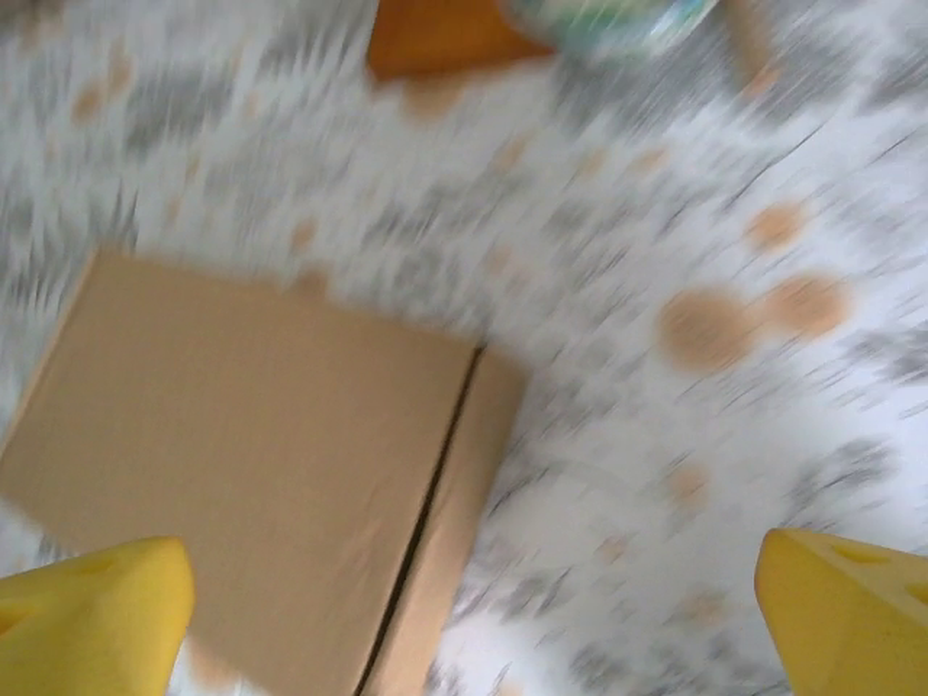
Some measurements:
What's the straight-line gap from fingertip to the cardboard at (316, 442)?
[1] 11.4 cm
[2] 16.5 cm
[2]
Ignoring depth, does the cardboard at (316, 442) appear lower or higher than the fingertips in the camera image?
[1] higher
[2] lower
[1]
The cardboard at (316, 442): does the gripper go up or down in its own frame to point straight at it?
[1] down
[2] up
[1]
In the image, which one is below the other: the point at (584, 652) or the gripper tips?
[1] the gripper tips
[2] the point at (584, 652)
[2]
